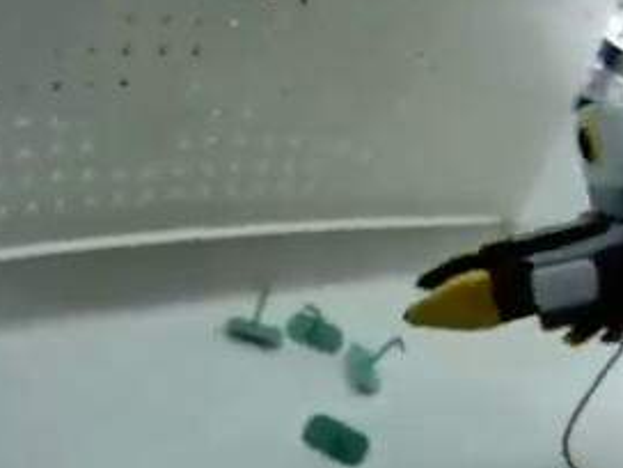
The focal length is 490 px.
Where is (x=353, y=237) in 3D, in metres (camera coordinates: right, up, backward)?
(0.045, -0.003, -0.521)

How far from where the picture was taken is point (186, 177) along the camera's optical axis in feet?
1.342

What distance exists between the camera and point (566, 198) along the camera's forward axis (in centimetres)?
83.3

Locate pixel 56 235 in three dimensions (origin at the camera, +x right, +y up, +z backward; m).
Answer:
(-0.221, 0.006, -0.382)

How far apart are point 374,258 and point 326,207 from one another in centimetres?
7.1

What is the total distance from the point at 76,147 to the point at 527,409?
0.428m

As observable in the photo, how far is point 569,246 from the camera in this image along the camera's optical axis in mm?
228

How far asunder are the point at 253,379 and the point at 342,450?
0.082 metres

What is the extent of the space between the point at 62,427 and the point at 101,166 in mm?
204

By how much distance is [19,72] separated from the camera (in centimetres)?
29.0

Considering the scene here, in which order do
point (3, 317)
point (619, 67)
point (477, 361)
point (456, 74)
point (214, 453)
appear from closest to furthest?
point (214, 453) → point (3, 317) → point (477, 361) → point (456, 74) → point (619, 67)

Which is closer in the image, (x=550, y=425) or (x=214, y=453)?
(x=214, y=453)

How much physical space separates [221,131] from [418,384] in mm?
260

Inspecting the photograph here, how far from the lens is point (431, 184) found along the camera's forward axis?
544 mm

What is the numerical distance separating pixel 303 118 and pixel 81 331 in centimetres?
25.5

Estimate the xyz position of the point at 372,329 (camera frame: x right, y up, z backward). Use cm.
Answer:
(5.2, -8.0, -40.6)

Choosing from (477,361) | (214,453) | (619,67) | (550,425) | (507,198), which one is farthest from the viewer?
(619,67)

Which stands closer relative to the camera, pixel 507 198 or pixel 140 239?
pixel 140 239

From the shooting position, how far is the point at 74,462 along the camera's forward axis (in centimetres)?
24.4

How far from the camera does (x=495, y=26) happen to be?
438 mm

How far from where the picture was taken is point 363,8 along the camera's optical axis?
377 millimetres

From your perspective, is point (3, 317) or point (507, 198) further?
point (507, 198)

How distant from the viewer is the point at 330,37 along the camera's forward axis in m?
0.384
